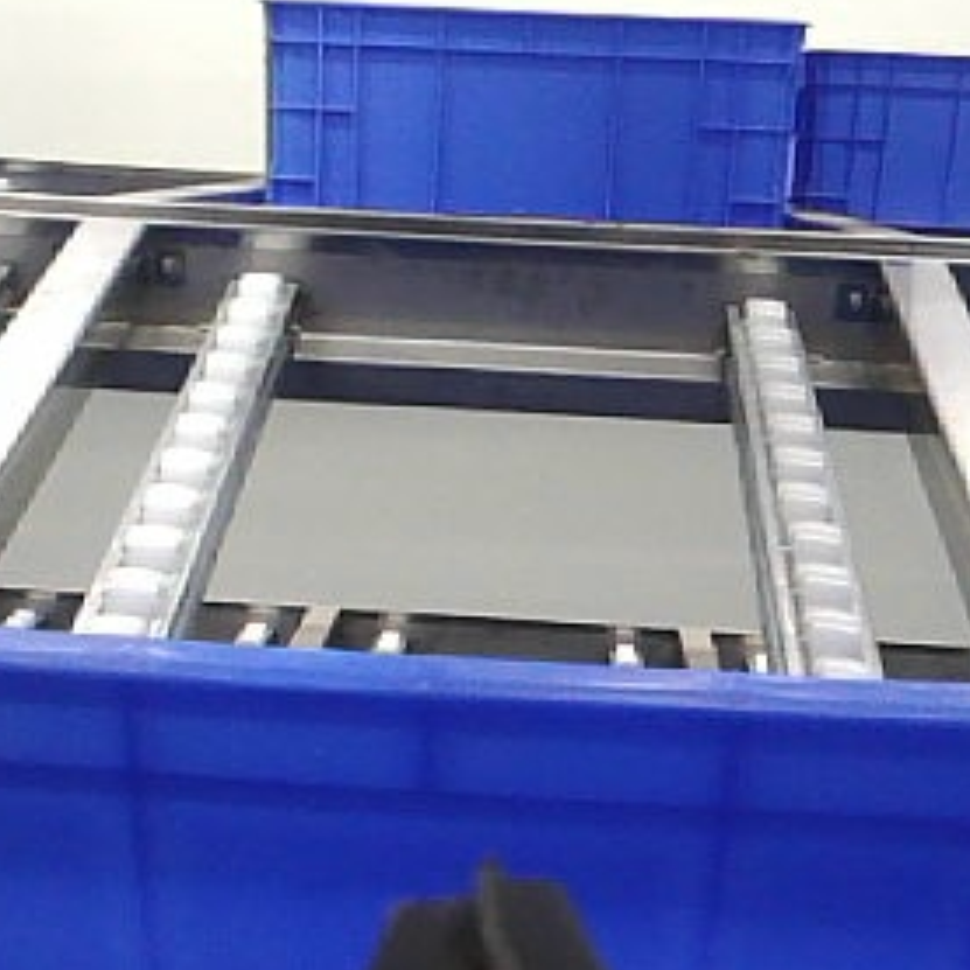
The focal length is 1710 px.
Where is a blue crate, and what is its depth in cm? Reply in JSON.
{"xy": [404, 110], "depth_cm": 132.2}
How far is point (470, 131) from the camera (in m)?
1.326
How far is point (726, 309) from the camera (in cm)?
100.9
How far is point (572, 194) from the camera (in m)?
1.341
